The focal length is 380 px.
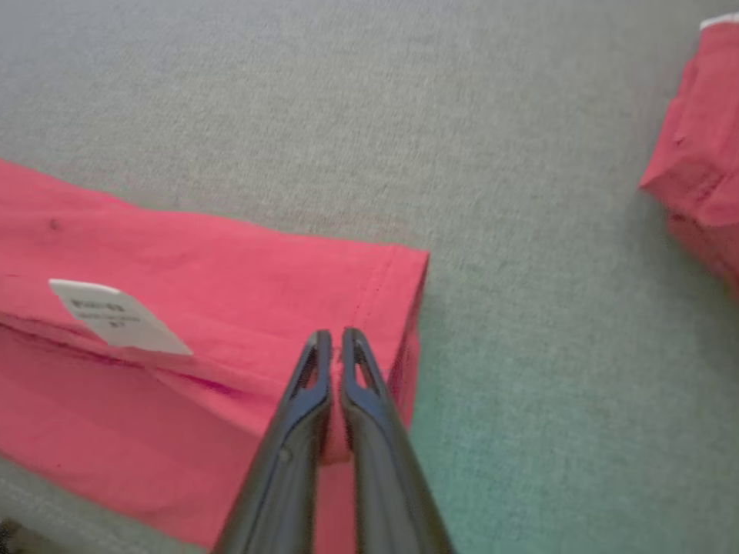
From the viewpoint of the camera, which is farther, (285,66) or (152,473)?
(285,66)

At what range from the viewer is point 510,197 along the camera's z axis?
0.18 metres

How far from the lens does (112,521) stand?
0.14 m

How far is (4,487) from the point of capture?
0.485 feet

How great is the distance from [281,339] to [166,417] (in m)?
0.06

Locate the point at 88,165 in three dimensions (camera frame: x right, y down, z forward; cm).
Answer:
(-17.0, -6.8, 21.2)

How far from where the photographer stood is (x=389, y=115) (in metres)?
0.21

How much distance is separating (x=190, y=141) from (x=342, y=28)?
0.12 meters

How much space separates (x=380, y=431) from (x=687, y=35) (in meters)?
0.28

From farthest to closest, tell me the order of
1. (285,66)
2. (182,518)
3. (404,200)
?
(285,66) > (404,200) > (182,518)

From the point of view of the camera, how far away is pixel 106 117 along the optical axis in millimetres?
228

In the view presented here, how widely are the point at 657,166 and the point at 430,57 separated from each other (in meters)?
0.13

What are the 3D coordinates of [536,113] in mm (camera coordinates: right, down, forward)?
(83, -82, 199)

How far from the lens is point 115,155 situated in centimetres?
21.2

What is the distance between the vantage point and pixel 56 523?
0.466 ft

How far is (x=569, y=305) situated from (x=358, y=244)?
8.6 cm

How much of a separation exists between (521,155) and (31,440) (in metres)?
0.25

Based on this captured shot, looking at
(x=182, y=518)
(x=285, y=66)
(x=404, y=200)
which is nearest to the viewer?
(x=182, y=518)

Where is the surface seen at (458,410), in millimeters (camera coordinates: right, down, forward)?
(33, 50, 148)

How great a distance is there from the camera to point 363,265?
0.15m

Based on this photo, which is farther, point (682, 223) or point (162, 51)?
point (162, 51)

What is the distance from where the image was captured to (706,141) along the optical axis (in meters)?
0.14

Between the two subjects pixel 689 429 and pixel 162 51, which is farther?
pixel 162 51
